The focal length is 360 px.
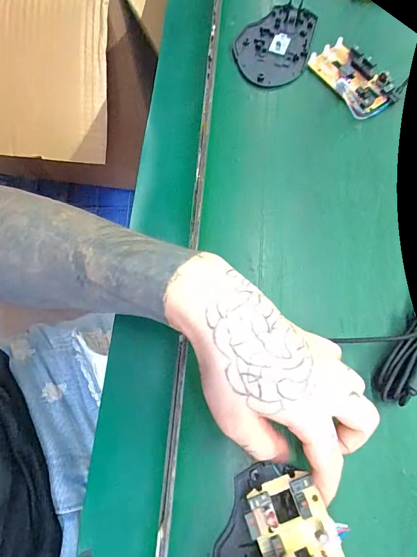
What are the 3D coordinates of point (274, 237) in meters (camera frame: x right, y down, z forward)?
(0.055, -0.034, 0.302)

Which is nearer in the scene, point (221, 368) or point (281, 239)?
point (221, 368)

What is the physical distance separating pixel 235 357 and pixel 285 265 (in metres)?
0.127

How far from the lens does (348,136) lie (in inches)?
13.06

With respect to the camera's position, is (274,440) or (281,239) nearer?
(274,440)

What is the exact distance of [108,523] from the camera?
0.232m

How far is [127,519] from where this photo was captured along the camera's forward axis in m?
0.234

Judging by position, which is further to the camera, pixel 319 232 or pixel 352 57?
pixel 352 57

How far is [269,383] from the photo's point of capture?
0.624ft

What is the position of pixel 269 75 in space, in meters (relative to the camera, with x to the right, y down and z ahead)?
(0.060, -0.199, 0.355)

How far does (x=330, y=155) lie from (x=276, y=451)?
9.75 inches

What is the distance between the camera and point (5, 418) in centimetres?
32.8

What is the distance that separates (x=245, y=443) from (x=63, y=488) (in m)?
0.212

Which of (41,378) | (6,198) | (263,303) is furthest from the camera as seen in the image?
(41,378)

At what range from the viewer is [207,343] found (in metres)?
0.193

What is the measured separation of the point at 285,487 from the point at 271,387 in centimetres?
7.5

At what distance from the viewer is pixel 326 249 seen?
29.8 centimetres

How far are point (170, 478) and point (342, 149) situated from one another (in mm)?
303

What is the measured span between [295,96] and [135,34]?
23.0 cm

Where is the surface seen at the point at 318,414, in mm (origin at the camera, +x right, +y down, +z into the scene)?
(61, 75, 199)

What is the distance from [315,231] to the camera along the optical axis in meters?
0.303

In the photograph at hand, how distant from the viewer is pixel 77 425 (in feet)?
1.221

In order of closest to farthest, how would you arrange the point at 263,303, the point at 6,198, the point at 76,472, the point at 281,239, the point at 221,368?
the point at 221,368 < the point at 263,303 < the point at 6,198 < the point at 281,239 < the point at 76,472
